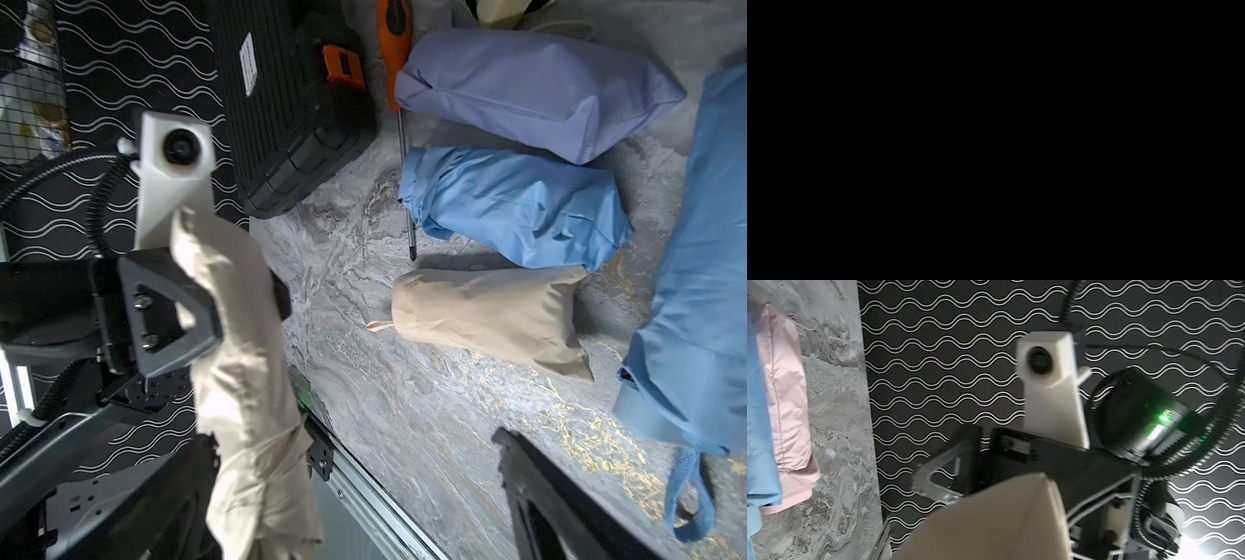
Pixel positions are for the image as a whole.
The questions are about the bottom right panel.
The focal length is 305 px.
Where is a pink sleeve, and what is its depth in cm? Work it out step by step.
Pixel: (786, 389)
Edge pixels: (780, 311), (790, 507)
Span in pixels = √((790 − 780)² + (507 − 311)²) = 196 px
Actual span ≈ 18.0 cm
Distance from the camera = focal length × actual span / span in pixels = 305 × 18.0 / 196 = 28.0 cm
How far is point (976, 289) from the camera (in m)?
0.666
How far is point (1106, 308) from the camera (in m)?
0.650
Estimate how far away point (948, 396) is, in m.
0.712
